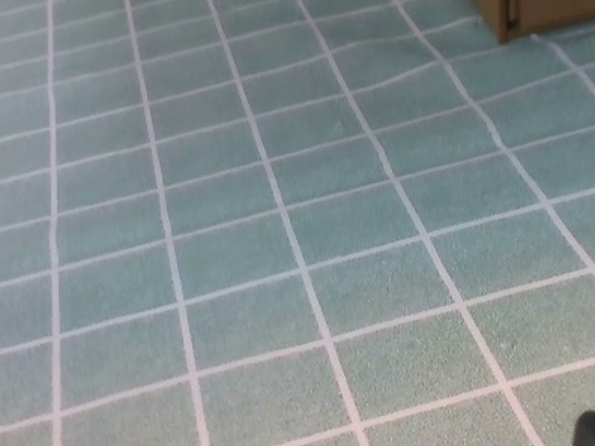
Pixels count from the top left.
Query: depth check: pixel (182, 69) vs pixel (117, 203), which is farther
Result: pixel (182, 69)
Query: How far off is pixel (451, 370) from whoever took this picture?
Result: 24.3 centimeters
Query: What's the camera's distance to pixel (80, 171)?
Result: 35.2 centimeters
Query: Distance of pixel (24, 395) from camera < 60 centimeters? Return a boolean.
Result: true
